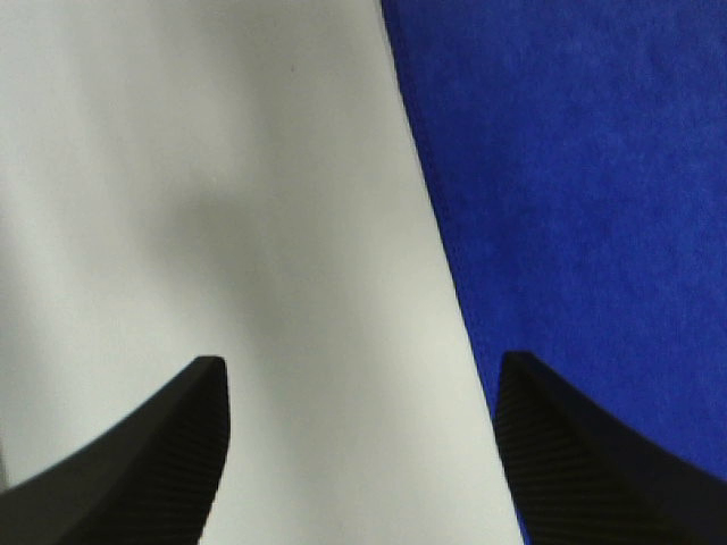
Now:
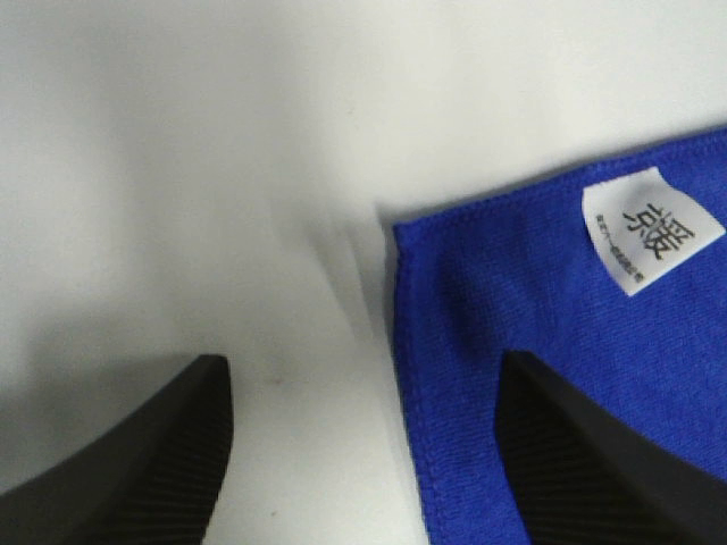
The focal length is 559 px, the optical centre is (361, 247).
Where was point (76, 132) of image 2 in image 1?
out of view
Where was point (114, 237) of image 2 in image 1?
out of view
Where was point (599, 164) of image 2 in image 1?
out of view
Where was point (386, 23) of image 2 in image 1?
out of view
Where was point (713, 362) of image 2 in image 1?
out of view
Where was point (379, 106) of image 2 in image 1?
out of view
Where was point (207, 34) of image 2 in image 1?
out of view
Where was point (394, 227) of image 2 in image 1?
out of view
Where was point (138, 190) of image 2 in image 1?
out of view
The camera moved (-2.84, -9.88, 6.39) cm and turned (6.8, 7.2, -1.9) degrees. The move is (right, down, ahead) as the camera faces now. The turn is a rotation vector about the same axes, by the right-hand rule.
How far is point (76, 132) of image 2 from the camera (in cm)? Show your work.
Match in image 1: out of view, so can't triangulate
Depth by eye ≈ 11.5 cm
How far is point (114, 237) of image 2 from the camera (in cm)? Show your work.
Match in image 1: out of view, so can't triangulate
Depth by eye ≈ 11.8 cm
